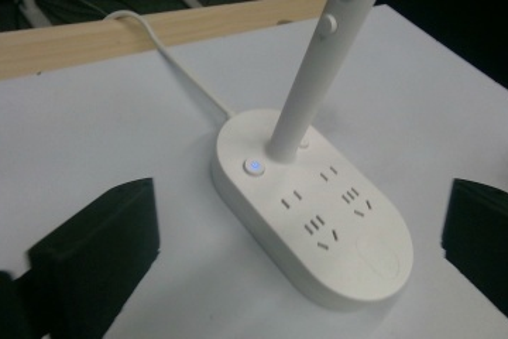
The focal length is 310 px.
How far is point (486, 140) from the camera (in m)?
0.40
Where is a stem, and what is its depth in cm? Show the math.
Location: (305, 85)
Endpoints: (300, 67), (331, 83)
Size in pixels = √((331 - 300)² + (83 - 67)²) = 35 px
True size ≈ 2.1 cm
Distance from the camera = focal length × true size / size in pixels = 310 × 2.1 / 35 = 18.6 cm
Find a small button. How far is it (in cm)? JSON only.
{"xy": [253, 168], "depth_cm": 22.4}
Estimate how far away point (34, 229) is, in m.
0.19
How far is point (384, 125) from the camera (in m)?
0.36
